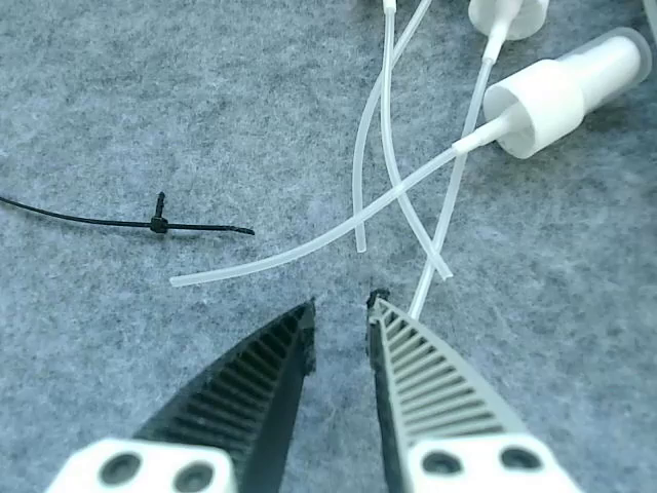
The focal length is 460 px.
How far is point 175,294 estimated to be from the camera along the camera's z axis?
154mm

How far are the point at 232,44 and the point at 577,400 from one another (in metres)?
0.163

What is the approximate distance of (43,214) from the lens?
17.3 centimetres

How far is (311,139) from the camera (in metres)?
0.158

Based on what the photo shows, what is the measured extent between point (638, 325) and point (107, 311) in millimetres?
162

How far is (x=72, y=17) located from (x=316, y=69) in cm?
11.3

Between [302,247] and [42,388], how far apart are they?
100 millimetres

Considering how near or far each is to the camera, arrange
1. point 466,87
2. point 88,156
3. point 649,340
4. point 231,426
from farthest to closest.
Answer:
point 88,156, point 466,87, point 649,340, point 231,426

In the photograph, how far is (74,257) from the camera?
16.6 cm

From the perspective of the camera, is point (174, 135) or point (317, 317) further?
point (174, 135)

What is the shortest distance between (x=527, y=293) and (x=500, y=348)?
0.018 m

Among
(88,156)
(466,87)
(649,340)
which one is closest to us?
(649,340)

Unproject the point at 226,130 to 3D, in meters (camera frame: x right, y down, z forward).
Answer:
(-0.036, -0.041, 0.166)

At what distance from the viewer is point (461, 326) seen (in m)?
0.134

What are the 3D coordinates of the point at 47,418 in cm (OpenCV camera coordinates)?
(-9.2, 5.7, 15.3)

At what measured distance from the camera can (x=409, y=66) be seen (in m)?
0.157

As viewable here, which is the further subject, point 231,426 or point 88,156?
point 88,156

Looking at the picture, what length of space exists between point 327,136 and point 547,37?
77mm

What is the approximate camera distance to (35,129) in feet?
0.604

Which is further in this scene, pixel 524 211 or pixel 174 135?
pixel 174 135

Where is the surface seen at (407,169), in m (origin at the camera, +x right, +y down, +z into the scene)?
(0.025, -0.024, 0.149)

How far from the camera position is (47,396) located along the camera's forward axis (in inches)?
6.10

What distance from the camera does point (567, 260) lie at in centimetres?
13.2
